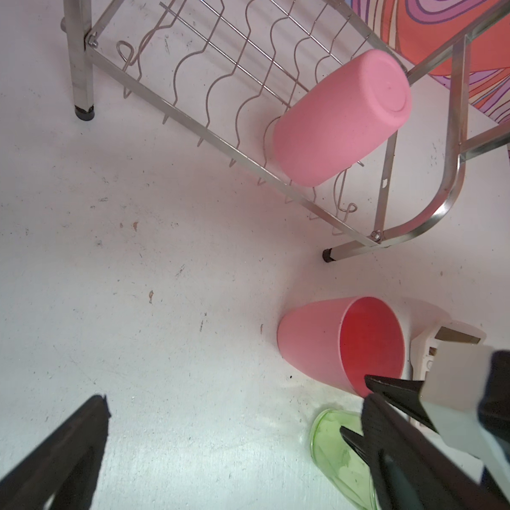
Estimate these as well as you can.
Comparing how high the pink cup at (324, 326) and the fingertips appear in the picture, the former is higher.
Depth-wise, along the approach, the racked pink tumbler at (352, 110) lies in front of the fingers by 17.6 cm.
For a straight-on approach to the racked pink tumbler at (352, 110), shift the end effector 9.3 cm to the right and 8.0 cm up.
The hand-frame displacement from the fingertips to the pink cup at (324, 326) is 8.0 cm to the right, 7.7 cm down and 13.0 cm forward.
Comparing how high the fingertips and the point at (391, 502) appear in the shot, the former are higher.
